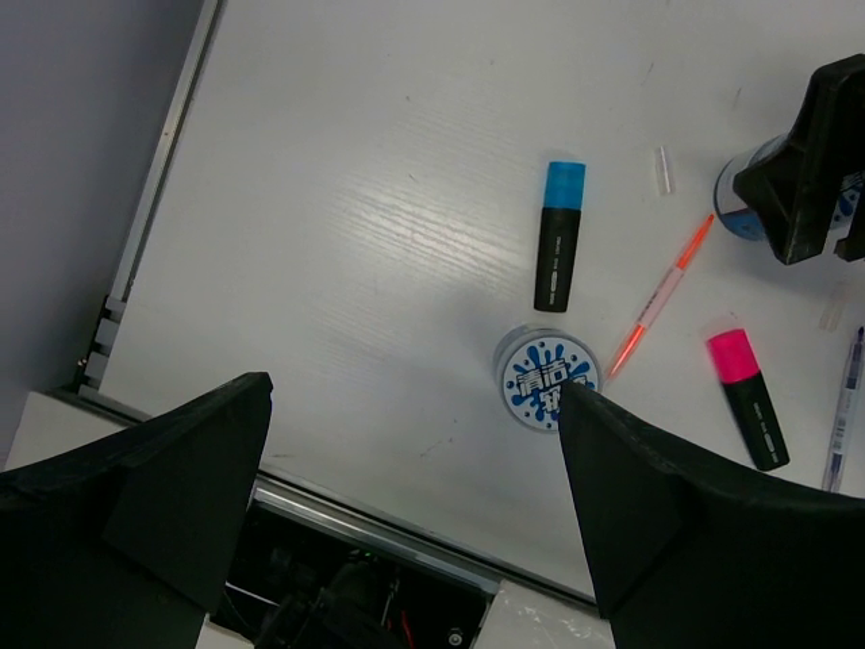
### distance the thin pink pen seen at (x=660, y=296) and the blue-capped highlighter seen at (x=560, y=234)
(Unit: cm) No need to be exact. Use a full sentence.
The distance of the thin pink pen seen at (x=660, y=296) from the blue-capped highlighter seen at (x=560, y=234) is about 9 centimeters.

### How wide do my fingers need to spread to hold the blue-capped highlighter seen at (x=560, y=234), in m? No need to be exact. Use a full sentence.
The blue-capped highlighter seen at (x=560, y=234) has a width of 0.03 meters.

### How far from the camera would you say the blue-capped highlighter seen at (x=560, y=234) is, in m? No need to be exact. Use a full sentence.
In camera coordinates, the blue-capped highlighter seen at (x=560, y=234) has a depth of 0.37 meters.

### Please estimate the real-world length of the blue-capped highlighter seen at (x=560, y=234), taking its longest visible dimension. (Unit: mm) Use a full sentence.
The maximum extent of the blue-capped highlighter seen at (x=560, y=234) is roughly 103 millimeters.

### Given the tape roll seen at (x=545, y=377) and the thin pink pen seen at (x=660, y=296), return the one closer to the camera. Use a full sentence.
Between the tape roll seen at (x=545, y=377) and the thin pink pen seen at (x=660, y=296), the one that comes first in depth is the tape roll.

